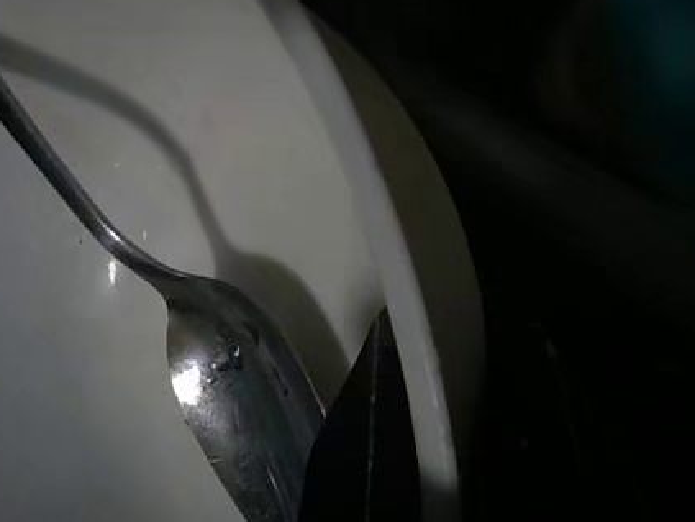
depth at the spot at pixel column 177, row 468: 17.4 centimetres
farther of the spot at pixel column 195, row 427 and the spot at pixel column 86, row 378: the spot at pixel column 86, row 378
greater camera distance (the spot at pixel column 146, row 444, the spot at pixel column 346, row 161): the spot at pixel column 146, row 444
